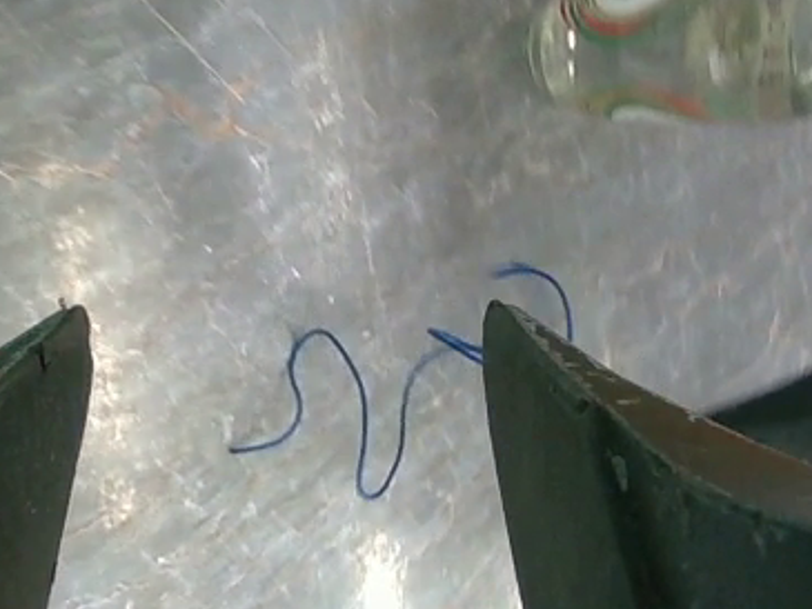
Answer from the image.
**Suppose a grasp at the current spot misses the bottle at [699, 41]. Seen from the camera, which side of the empty grasp is the bottle at [699, 41] on, left or right?**
Right.

**Suppose the image were accidentally flipped top-to-bottom. On which side of centre would the bottle at [699, 41] then be, left or right?**
Right.

